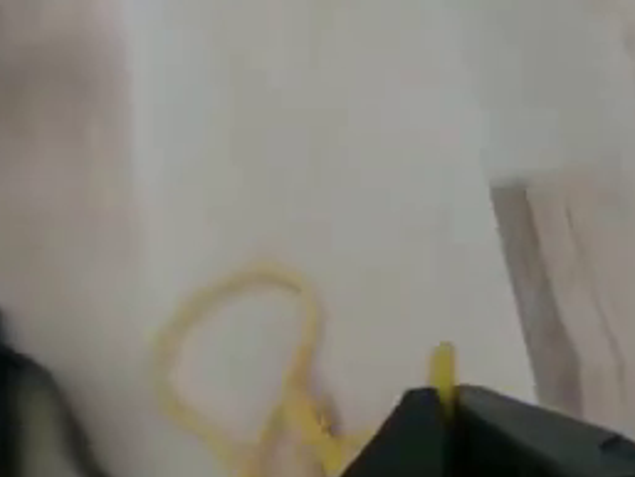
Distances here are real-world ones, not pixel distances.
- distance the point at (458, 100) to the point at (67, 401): 124 mm
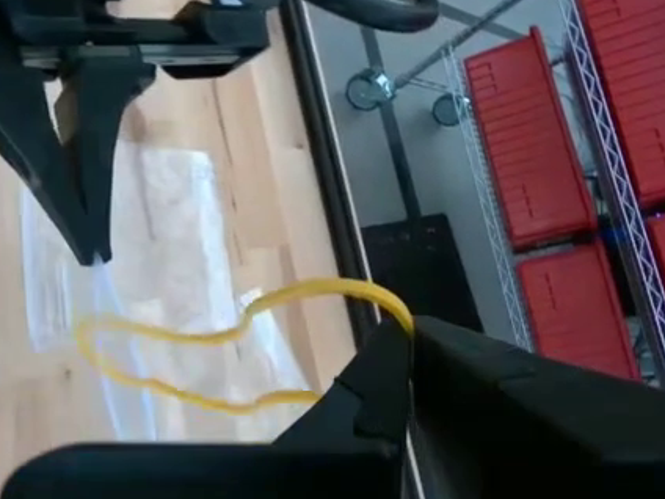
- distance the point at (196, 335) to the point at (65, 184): 242 mm
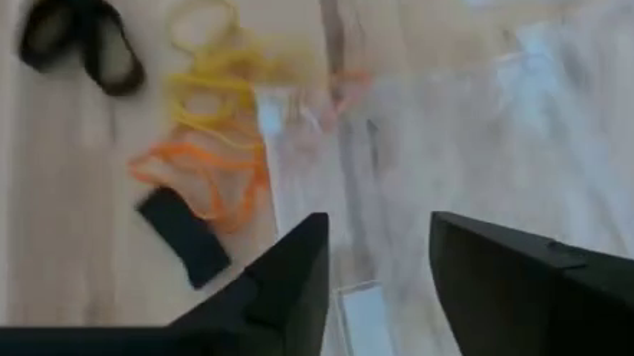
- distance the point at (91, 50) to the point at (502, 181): 227 mm
